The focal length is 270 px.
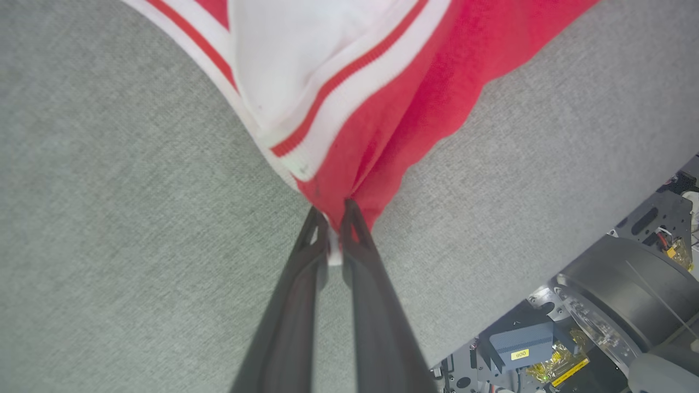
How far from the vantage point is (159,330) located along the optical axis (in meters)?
0.14

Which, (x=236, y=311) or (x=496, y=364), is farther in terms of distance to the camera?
(x=496, y=364)

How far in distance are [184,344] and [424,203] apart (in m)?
0.15

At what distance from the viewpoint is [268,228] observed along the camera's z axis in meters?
0.13

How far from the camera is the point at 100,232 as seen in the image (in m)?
0.12

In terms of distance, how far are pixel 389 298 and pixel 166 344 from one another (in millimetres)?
143

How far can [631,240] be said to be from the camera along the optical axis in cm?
34.5

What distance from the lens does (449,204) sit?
0.14 m

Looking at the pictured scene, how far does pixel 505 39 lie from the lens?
112 millimetres

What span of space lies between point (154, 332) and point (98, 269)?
43mm

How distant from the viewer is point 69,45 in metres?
0.10

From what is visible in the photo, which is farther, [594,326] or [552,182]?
[594,326]

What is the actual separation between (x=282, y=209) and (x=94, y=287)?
0.10 meters

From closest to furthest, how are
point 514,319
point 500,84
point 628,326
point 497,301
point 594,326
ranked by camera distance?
point 500,84 → point 497,301 → point 628,326 → point 594,326 → point 514,319

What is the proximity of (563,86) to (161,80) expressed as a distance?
18.1 centimetres

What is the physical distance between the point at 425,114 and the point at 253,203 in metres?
0.09

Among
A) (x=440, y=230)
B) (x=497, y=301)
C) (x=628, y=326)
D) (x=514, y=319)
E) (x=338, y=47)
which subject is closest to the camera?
(x=338, y=47)

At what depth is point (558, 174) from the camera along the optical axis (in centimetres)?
14.2

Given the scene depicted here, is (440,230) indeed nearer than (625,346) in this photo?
Yes

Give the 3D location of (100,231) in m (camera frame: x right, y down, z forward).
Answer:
(-0.115, 0.020, 0.118)

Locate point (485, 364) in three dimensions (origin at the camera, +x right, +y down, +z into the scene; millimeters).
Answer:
(242, 320, 466)

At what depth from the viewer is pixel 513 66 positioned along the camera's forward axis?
0.12 meters

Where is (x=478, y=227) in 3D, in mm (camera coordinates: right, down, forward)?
(70, 22, 145)
